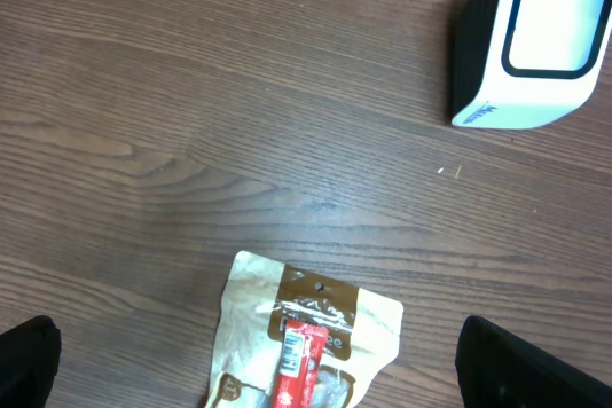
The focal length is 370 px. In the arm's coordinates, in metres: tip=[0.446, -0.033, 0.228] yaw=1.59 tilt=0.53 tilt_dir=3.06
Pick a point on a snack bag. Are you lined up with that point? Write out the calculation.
Snack bag: at (282, 301)
Spot straight below the gripper: (236, 264)
Gap right in the image ~ 0.038 m
Gap up in the image ~ -0.030 m
Image right, in the arm's axes = (cos(yaw), sin(yaw)) = (cos(1.59), sin(1.59)) = (-0.019, 1.000)
Image up, in the arm's axes = (-sin(yaw), cos(yaw)) = (-1.000, -0.019)
Move = gap right * image right + gap up * image up = 0.038 * (-0.019, 1.000) + (-0.030) * (-1.000, -0.019) = (0.029, 0.039) m
New position = tip + move = (0.446, -0.033) + (0.029, 0.039) = (0.475, 0.006) m
Length of the move = sqrt(0.029**2 + 0.039**2) = 0.049 m
Lined up (within 0.02 m)? 0.049 >= 0.02, so no
